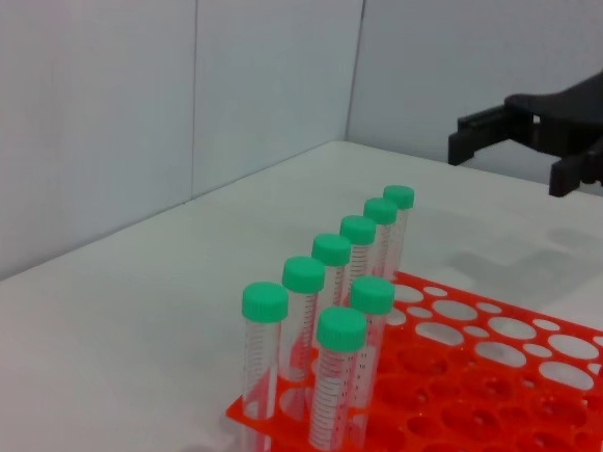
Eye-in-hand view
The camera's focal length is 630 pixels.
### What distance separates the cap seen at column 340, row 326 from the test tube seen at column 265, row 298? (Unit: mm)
36 mm

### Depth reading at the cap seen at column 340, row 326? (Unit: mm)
266 mm

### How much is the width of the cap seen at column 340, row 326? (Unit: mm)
20 mm

